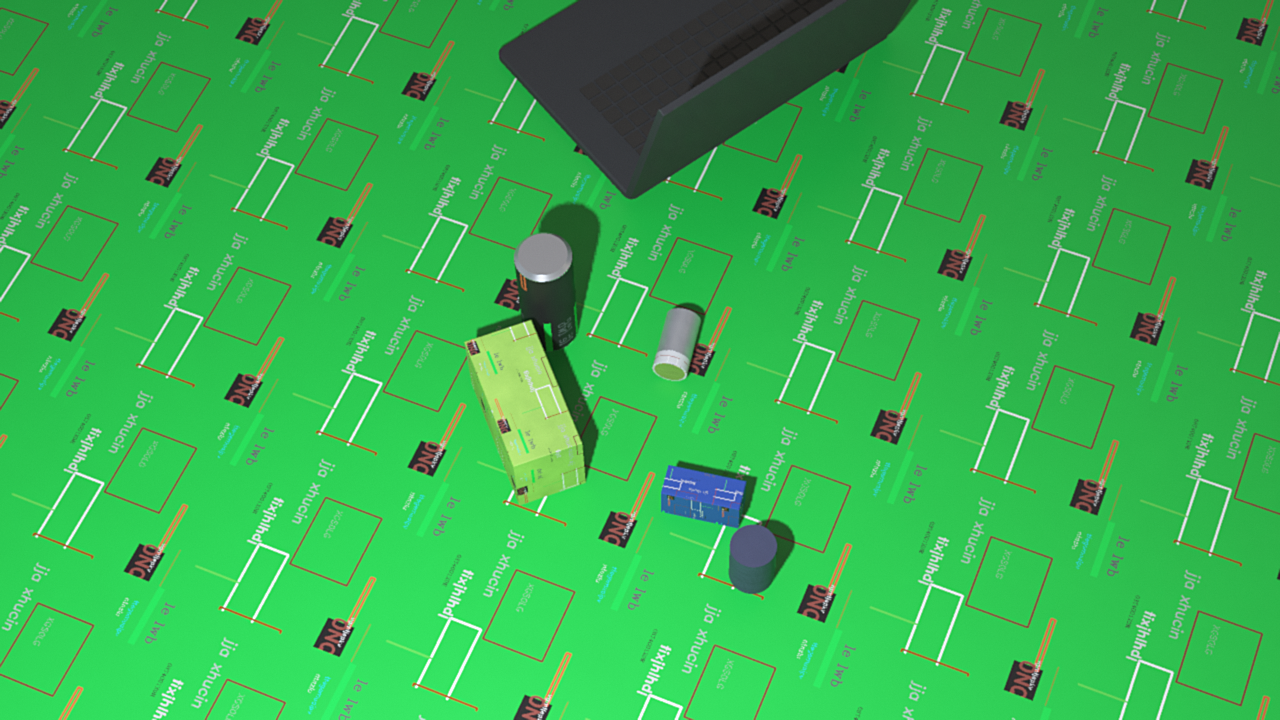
How far back is the spot at pixel (x=585, y=77) relative to the cylinder at pixel (x=752, y=559), as seen by the camera? Spell it out.
=> thirty-two centimetres
Depth estimate for the spot at pixel (x=508, y=81), please. Spell it out.
=> two hundred twenty-six centimetres
Which one's further back, the spot at pixel (x=318, y=2) or the box at pixel (x=703, y=496)?
=> the spot at pixel (x=318, y=2)
What's the camera depth reading for the can at pixel (x=547, y=288)? Spell it out.
=> one hundred ninety-nine centimetres
Tell me the distance from the viewpoint to the spot at pixel (x=623, y=179). Spell it out.
=> two hundred eighteen centimetres
What's the range from the camera to the spot at pixel (x=302, y=455)? Spell it out.
=> two hundred five centimetres
